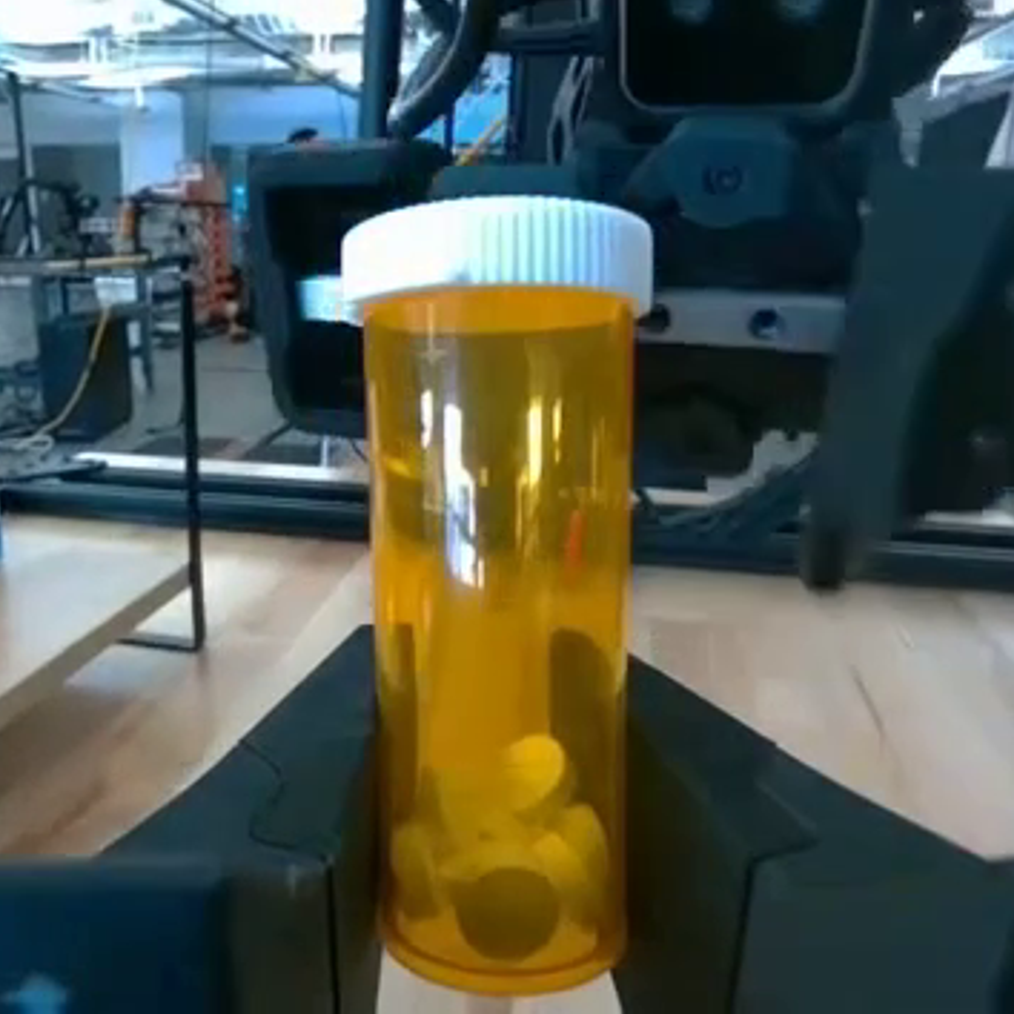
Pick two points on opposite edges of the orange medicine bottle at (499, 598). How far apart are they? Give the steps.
Real size: about 2.3 cm
Opposite edges: (373, 598), (628, 598)
Size in the image = 628 - 373 = 255 px
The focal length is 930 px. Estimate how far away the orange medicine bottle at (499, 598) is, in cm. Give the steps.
Depth = focal length * real size / size in the image = 930 * 2.3 / 255 = 8.4 cm
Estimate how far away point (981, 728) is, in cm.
45.8
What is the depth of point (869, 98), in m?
0.157
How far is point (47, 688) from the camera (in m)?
0.388
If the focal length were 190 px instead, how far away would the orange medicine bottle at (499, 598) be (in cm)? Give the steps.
Depth = focal length * real size / size in the image = 190 * 2.3 / 255 = 1.7 cm
